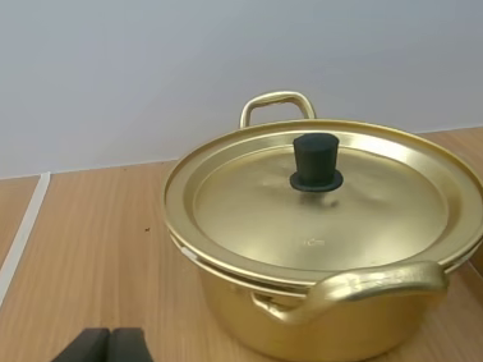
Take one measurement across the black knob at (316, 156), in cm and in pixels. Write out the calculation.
Physical size ≈ 3.1 cm
Edge pixels: (316, 133), (316, 192)
Size in the image = 192 − 133 = 59 px
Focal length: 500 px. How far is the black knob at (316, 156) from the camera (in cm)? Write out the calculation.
Depth = focal length × physical size ÷ size in the image = 500 × 3.1 ÷ 59 = 26.3 cm
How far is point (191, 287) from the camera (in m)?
0.33
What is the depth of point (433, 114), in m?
0.46
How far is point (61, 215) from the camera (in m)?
0.43
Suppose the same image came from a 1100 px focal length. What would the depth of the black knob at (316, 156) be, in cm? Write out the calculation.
Depth = focal length × physical size ÷ size in the image = 1100 × 3.1 ÷ 59 = 57.8 cm
